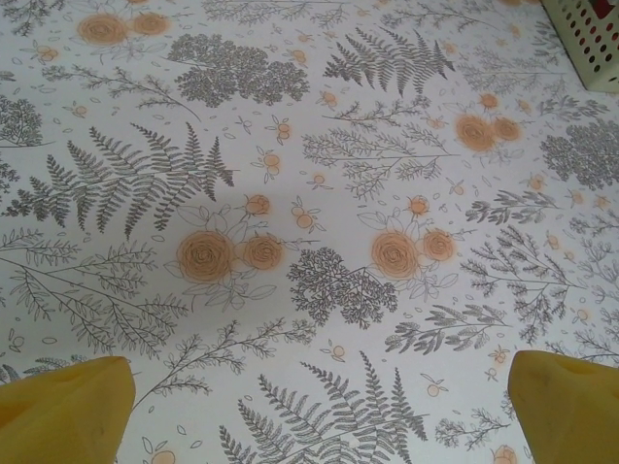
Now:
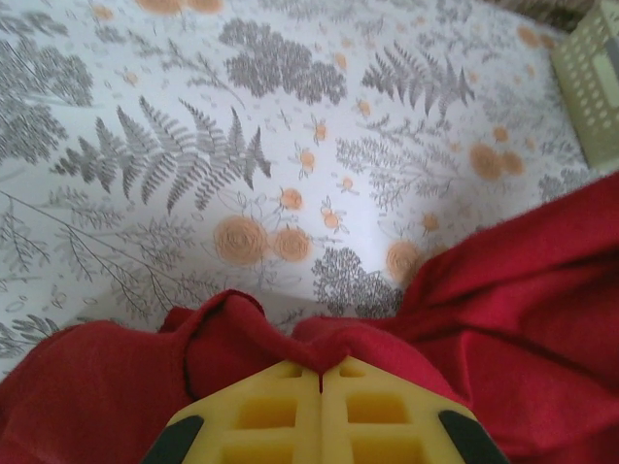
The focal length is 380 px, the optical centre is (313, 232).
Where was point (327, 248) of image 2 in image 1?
[303, 251]
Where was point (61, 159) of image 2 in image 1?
[13, 201]
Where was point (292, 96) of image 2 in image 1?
[250, 100]
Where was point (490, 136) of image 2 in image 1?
[477, 105]
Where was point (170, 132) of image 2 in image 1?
[123, 157]
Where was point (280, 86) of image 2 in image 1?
[236, 93]
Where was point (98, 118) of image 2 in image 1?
[49, 156]
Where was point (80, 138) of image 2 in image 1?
[31, 177]
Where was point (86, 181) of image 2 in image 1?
[40, 218]
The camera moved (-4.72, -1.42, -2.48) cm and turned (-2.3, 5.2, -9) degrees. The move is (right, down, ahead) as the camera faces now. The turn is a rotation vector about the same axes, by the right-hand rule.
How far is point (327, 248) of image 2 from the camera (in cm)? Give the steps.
In image 1: (303, 251)
Lens distortion: small
Corrected for the turn = (303, 251) rotated by (2.3, -5.2, 9) degrees = (267, 231)
Parallax in x = 267 - 327 = -60 px
Pixels from centre = 267 - 313 = -46 px
Depth = (focal length * move right - pixels from centre * move ahead) / parallax = (380 * (-4.72) - (-46) * (-2.48)) / (-60) = (-1793.6 - 114.08) / (-60) = -1907.68 / (-60) = 31.8 cm
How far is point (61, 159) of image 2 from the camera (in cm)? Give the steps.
In image 1: (13, 201)
Lens distortion: small
Corrected for the turn = (13, 201) rotated by (2.3, -5.2, 9) degrees = (-39, 129)
Parallax in x = -39 - 61 = -100 px
Pixels from centre = -39 - 313 = -352 px
Depth = (focal length * move right - pixels from centre * move ahead) / parallax = (380 * (-4.72) - (-352) * (-2.48)) / (-100) = (-1793.6 - 872.96) / (-100) = -2666.56 / (-100) = 26.7 cm
